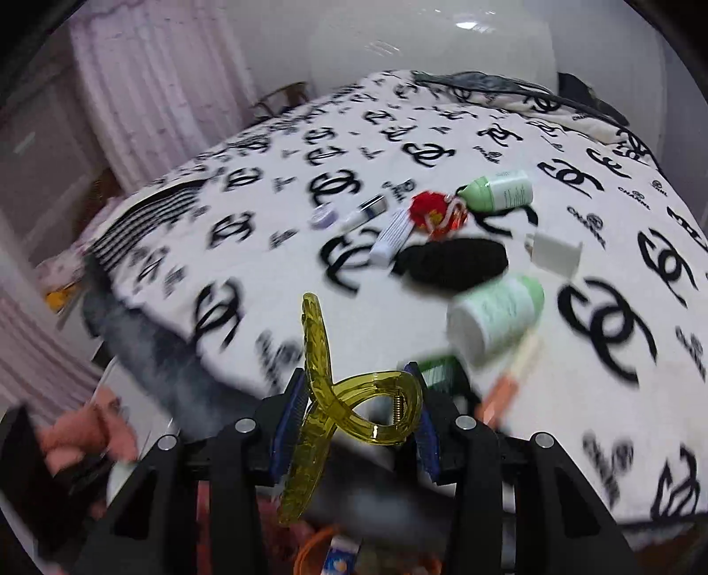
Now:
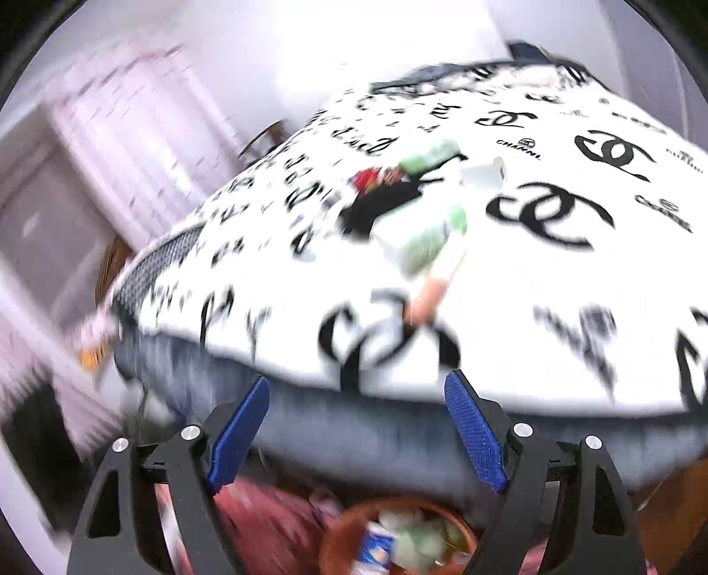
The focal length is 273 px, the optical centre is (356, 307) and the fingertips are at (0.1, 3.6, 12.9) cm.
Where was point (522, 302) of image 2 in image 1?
[579, 425]
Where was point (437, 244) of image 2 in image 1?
[514, 336]
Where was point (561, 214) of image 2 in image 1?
[622, 337]
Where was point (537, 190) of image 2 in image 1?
[605, 295]
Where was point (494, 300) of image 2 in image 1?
[556, 420]
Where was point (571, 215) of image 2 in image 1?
[630, 341]
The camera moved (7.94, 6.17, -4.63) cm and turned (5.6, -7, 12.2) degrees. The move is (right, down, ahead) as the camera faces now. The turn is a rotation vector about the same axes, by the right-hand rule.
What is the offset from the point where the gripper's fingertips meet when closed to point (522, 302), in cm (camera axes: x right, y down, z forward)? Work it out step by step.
Match in image 1: (579, 425)
Lens distortion: too large to triangulate
Depth by eye ≈ 14.7 cm
Right of the camera ≈ 10.3 cm
Down from the camera ≈ -0.3 cm
Offset = (right, down, depth) - fingertips = (10.3, -0.3, 14.7) - (0.1, 3.6, 12.9) = (10.2, -3.9, 1.8) cm
Is that point where the fingertips would close? no
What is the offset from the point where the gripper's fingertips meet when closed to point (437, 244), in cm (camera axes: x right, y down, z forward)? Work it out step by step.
Match in image 1: (514, 336)
Lens distortion: too large to triangulate
Depth by eye ≈ 20.2 cm
Right of the camera ≈ 6.3 cm
Down from the camera ≈ -4.9 cm
Offset = (right, down, depth) - fingertips = (6.3, -4.9, 20.2) - (0.1, 3.6, 12.9) = (6.2, -8.5, 7.3) cm
Is that point where the fingertips would close? no
